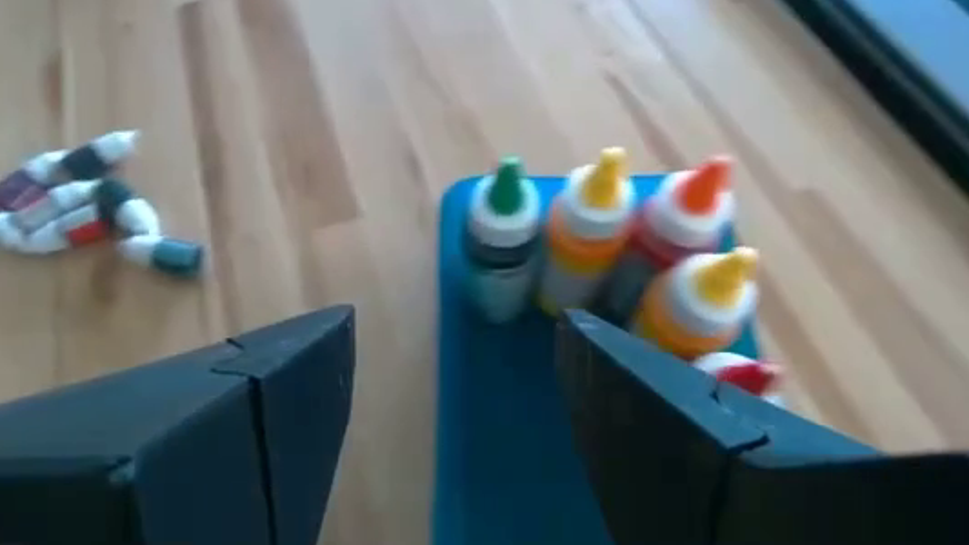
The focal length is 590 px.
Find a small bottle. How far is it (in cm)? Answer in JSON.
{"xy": [591, 211], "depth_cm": 23.4}
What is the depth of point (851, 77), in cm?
37.4
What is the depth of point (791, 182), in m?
0.343
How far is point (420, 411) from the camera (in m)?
0.297
